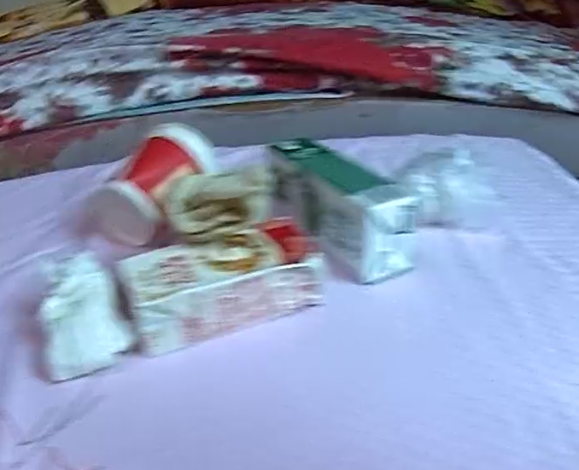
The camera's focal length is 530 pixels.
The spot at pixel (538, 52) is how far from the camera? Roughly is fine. 69 cm.
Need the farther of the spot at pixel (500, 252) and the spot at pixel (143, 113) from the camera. The spot at pixel (143, 113).
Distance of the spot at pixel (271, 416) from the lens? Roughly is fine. 23 cm.
